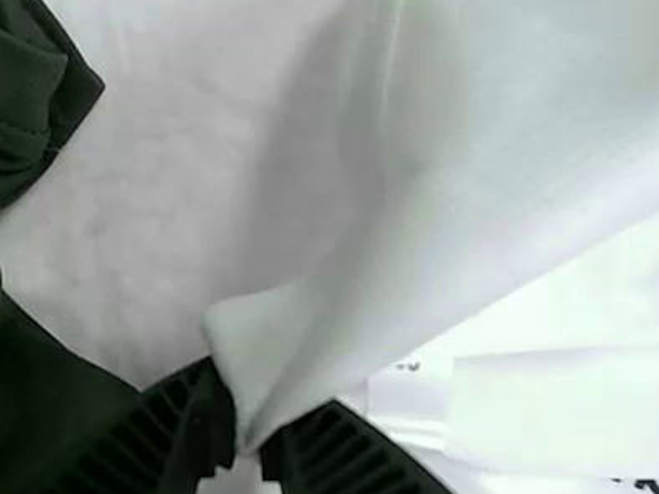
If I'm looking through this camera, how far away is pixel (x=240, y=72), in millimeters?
Approx. 164mm.
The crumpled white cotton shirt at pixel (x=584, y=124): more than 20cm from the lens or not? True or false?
False.
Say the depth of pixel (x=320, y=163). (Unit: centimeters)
Approx. 17.0cm.
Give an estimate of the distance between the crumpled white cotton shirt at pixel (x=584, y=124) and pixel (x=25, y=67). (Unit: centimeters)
Approx. 10.8cm.
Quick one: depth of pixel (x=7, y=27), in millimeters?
Approx. 151mm.
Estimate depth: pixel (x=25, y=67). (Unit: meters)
Approx. 0.152m.
